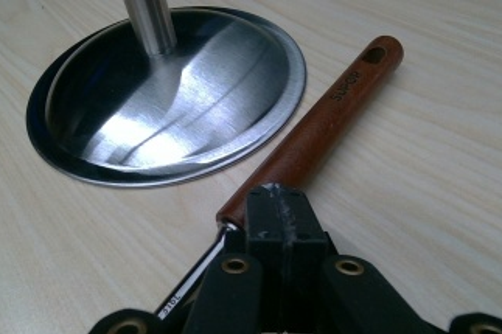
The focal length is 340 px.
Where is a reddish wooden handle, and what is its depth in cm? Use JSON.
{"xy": [322, 123], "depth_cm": 13.4}
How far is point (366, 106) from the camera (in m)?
0.148
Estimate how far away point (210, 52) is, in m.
0.188
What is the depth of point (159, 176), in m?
0.143
